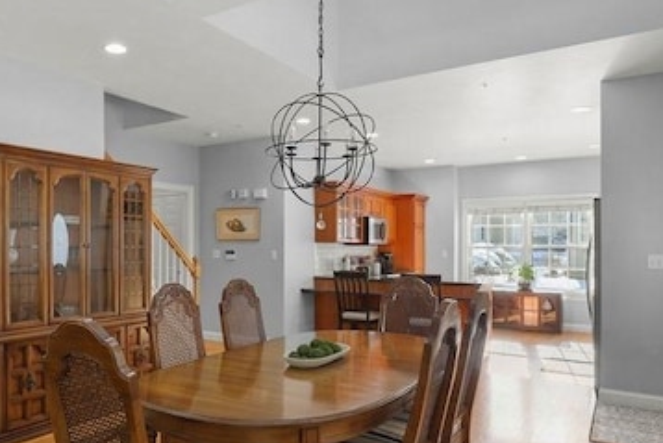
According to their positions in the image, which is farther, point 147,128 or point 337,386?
point 147,128

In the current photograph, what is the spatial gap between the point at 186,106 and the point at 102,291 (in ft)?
6.41

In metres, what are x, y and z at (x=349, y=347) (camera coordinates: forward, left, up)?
(3.00, -0.08, -0.64)

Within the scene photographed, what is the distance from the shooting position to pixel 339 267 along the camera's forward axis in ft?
26.3

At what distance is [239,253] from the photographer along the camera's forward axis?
7042mm

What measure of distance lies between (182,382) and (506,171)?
817cm

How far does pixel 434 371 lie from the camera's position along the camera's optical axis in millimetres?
2092

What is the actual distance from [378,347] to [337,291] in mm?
3154

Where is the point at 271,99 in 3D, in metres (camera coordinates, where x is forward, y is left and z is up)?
(5.12, 0.54, 1.06)

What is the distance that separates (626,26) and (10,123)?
157 inches

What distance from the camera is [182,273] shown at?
6.44 meters

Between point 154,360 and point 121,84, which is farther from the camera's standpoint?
point 121,84

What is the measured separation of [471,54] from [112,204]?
2791 mm

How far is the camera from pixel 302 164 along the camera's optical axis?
7.04m

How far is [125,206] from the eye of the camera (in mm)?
4337

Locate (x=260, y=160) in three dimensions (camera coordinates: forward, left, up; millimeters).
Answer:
(6936, 865, 724)

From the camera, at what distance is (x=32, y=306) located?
3575 mm

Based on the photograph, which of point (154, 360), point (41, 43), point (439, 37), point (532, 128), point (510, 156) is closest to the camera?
point (154, 360)

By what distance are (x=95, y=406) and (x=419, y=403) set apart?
105cm

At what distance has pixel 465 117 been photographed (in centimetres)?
607

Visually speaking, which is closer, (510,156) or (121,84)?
(121,84)

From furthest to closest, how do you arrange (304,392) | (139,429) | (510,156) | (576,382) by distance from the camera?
1. (510,156)
2. (576,382)
3. (304,392)
4. (139,429)

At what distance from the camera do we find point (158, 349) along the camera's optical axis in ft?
8.84
